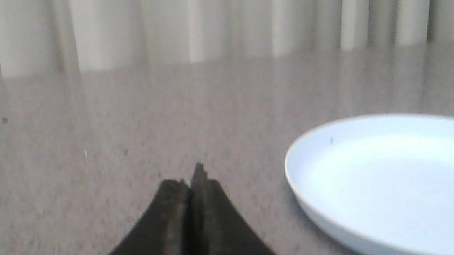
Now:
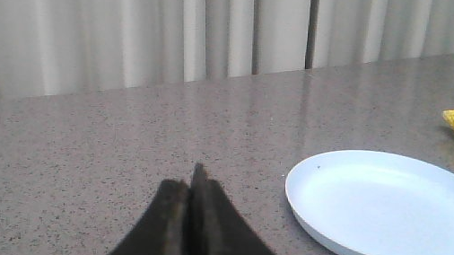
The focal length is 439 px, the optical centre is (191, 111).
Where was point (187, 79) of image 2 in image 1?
[343, 50]
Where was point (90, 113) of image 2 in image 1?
[234, 78]
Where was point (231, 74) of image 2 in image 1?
[398, 46]
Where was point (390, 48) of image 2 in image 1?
out of view
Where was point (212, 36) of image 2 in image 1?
out of view
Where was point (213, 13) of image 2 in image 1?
out of view
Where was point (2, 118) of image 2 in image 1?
[149, 81]
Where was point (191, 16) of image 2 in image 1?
out of view
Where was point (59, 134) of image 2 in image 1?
[203, 93]
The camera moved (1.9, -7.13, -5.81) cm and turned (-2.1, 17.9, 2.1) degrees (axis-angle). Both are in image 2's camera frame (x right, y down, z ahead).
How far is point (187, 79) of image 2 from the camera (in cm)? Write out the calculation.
Same point in image 1: (343, 50)
Lens distortion: small
Corrected for the turn = (343, 50) rotated by (2.1, -17.9, -2.1) degrees = (198, 34)
Parallax in y = 34 - 79 = -45 px
Pixels from centre = 34 - 111 = -77 px
Depth = (focal length * move down - pixels from centre * move ahead) / parallax = (439 * (-7.13) - (-77) * (-5.81)) / (-45) = (-3130.07 - 447.37) / (-45) = -3577.44 / (-45) = 79.5 cm
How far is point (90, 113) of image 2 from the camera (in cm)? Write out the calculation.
Same point in image 1: (234, 78)
Lens distortion: small
Corrected for the turn = (234, 78) rotated by (2.1, -17.9, -2.1) degrees = (94, 62)
Parallax in y = 62 - 113 = -51 px
Pixels from centre = 62 - 111 = -49 px
Depth = (focal length * move down - pixels from centre * move ahead) / parallax = (439 * (-7.13) - (-49) * (-5.81)) / (-51) = (-3130.07 - 284.69) / (-51) = -3414.76 / (-51) = 67.0 cm
